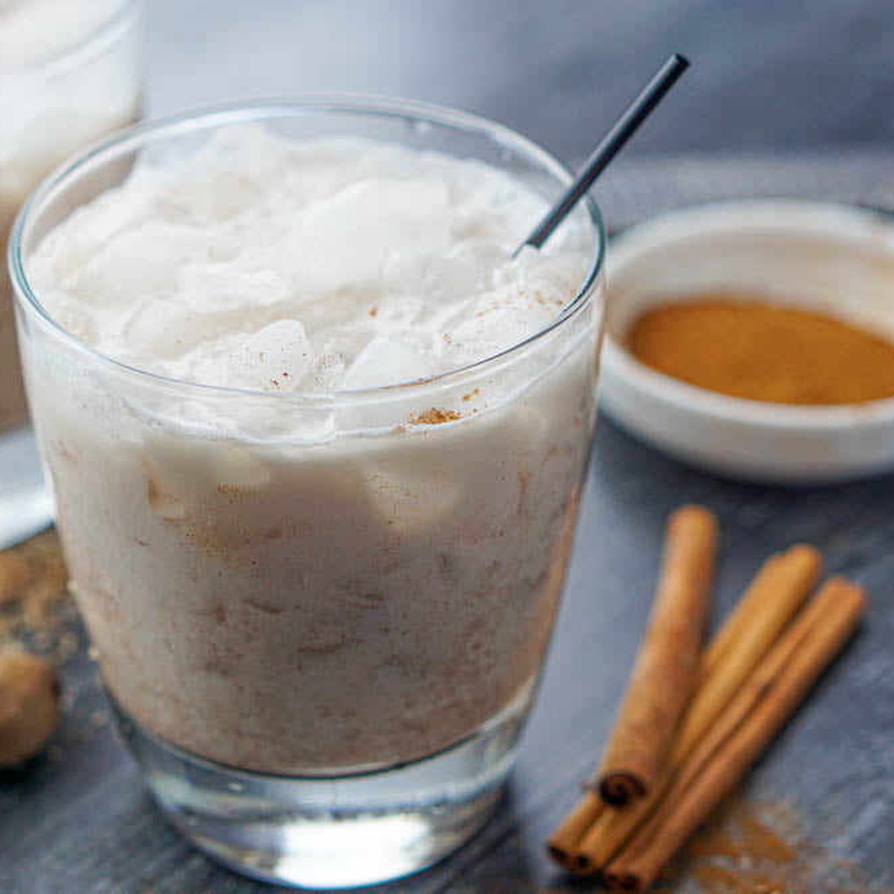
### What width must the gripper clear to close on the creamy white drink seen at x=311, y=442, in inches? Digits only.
3

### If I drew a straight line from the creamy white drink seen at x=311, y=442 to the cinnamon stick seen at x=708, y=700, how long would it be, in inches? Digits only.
5

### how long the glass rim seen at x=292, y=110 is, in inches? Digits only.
3

